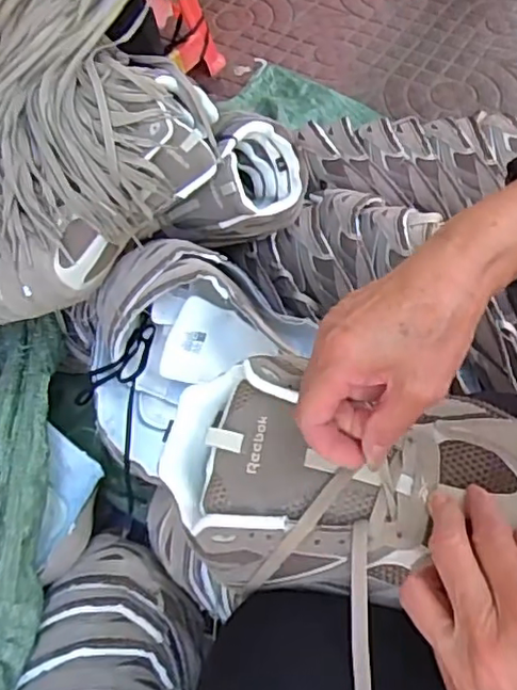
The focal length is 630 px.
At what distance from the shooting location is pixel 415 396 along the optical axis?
33.0cm

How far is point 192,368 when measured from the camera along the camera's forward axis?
66.3cm

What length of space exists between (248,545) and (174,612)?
27.9cm

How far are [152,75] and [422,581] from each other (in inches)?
18.67

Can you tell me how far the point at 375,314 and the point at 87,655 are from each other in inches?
17.21

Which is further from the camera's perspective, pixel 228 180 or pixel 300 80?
pixel 300 80

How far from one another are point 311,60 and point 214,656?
1.02 meters

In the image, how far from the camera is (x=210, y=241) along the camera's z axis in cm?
73.6

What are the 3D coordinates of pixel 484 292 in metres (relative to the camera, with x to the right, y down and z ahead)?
(0.114, -0.027, 0.316)

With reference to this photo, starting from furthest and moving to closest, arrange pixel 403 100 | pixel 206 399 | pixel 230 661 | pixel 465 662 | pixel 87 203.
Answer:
pixel 403 100
pixel 87 203
pixel 206 399
pixel 230 661
pixel 465 662

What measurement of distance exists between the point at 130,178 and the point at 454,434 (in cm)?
35.5

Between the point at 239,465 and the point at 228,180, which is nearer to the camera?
the point at 239,465

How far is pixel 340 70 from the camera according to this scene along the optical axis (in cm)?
109.4

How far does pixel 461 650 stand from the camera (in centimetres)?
30.3

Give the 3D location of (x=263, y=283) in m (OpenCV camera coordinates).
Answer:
(0.007, -0.081, 0.796)

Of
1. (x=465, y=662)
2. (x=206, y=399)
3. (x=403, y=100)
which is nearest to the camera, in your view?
(x=465, y=662)

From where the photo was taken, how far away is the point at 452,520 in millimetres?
340

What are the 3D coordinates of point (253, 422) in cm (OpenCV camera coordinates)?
(-0.3, 4.4, 40.2)

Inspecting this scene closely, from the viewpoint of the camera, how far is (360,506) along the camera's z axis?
15.15 inches

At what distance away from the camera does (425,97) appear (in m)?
1.05

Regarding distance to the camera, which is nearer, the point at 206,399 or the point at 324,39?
the point at 206,399

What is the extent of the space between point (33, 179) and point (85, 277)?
103 mm

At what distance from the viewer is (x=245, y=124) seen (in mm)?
675
